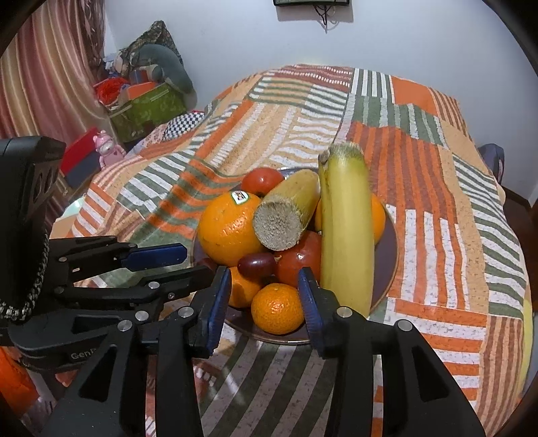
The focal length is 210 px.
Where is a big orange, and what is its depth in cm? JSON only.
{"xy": [227, 235], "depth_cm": 15.3}
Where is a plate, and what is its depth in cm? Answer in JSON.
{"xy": [385, 255], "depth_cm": 15.3}
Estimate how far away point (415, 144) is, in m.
0.259
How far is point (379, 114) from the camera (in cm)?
31.0
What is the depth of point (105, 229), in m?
0.265
